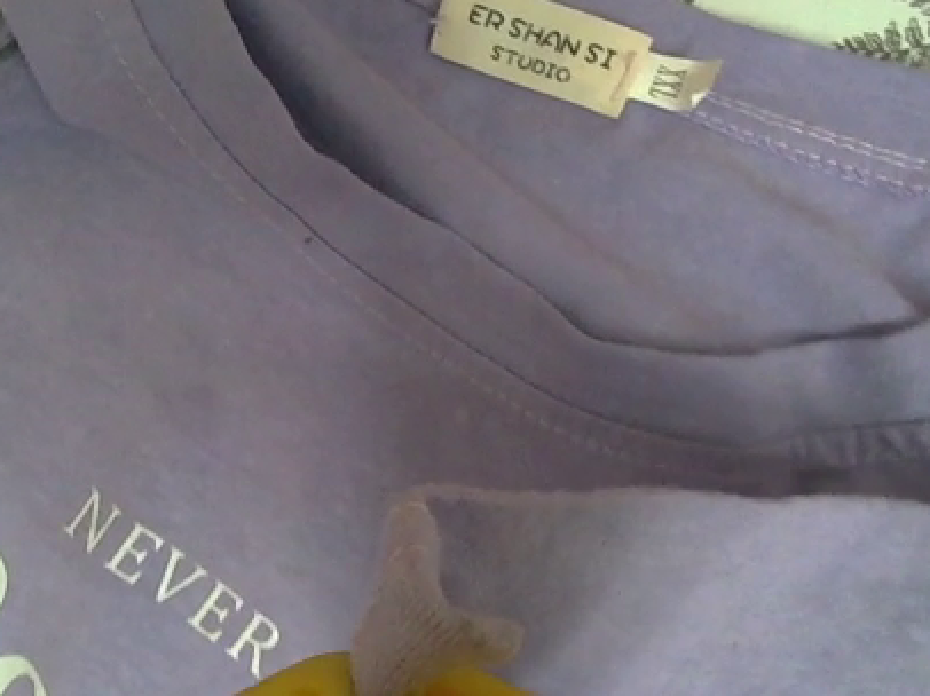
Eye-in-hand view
Q: The neck label narrower than 4.1 centimeters?
A: Yes
Q: In the wrist camera image, does the neck label need to be moved right or left to be at the purple t-shirt at (x=76, y=312)?
A: left
Q: In this photo, would you say the purple t-shirt at (x=76, y=312) is down or up from the neck label?
A: down
